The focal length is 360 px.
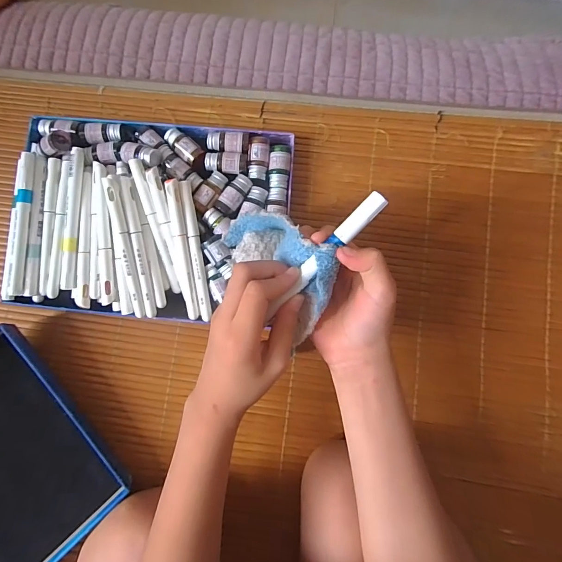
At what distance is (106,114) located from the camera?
351 mm

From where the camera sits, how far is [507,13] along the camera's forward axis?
897 millimetres

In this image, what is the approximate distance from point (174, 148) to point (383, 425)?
297mm

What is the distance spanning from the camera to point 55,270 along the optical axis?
327 mm

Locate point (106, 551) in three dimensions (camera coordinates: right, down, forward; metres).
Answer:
(-0.141, 0.210, 0.296)

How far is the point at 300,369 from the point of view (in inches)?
14.46

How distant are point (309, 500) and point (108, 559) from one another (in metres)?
0.165

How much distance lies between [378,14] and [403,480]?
107.3cm

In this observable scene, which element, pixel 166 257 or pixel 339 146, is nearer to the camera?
pixel 166 257

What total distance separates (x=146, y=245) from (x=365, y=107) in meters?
0.265

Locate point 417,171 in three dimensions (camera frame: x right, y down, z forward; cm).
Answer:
(13.8, -11.7, 37.4)

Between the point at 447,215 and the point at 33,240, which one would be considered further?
the point at 447,215

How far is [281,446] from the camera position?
369mm

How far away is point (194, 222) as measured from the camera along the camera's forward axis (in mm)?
328

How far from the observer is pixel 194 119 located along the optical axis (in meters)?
0.356

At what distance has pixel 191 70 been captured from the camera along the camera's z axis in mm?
359

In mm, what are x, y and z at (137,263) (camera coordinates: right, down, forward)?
(-138, -19, 324)

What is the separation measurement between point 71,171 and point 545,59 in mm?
507

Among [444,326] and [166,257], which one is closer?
[166,257]

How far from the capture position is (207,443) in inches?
9.85

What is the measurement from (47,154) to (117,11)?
198mm
